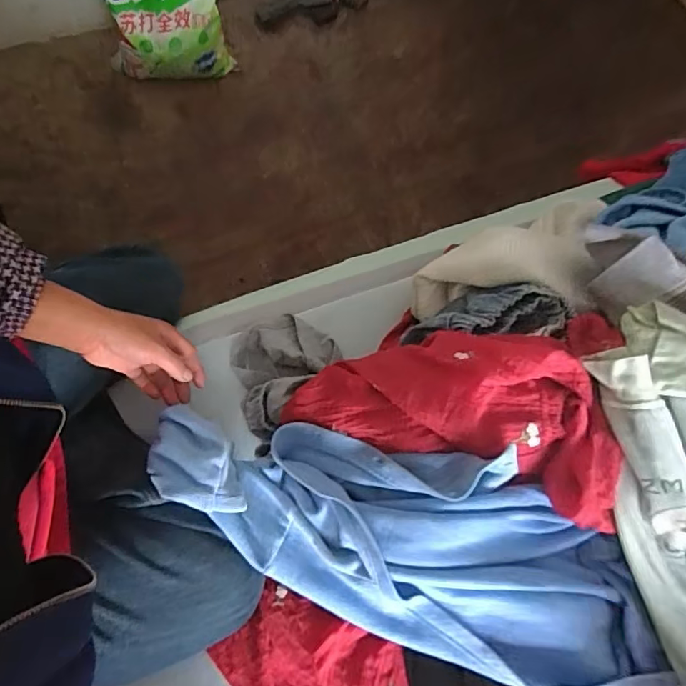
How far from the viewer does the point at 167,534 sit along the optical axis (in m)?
0.49

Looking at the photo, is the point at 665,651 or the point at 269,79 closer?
the point at 665,651

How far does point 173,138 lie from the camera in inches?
45.97

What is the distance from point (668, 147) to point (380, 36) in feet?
2.74

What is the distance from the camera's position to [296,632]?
1.794ft

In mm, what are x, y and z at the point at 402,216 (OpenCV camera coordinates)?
(138, -320, 1296)

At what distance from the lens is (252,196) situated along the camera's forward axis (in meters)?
1.17

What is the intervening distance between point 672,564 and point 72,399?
0.58 metres

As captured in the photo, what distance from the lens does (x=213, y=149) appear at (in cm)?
117.3

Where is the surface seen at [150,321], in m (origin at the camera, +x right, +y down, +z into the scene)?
(-0.193, -0.022, 0.492)

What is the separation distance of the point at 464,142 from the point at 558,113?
14.37 inches

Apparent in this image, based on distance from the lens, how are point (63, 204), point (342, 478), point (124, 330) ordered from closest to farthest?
point (124, 330)
point (342, 478)
point (63, 204)

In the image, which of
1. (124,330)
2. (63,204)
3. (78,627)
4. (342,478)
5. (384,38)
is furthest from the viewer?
(384,38)

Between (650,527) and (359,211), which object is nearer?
(650,527)

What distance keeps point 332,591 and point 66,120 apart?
1.23m

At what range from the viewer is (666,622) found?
50.9 cm

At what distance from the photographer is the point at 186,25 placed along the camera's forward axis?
1105 mm

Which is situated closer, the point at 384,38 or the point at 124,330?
the point at 124,330

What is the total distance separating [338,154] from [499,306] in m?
0.83

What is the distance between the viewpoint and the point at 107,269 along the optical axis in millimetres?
587

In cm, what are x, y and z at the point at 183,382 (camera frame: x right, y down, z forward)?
(-17.4, 4.1, 54.3)

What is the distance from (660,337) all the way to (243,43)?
4.104ft

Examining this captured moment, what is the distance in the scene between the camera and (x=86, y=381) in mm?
562
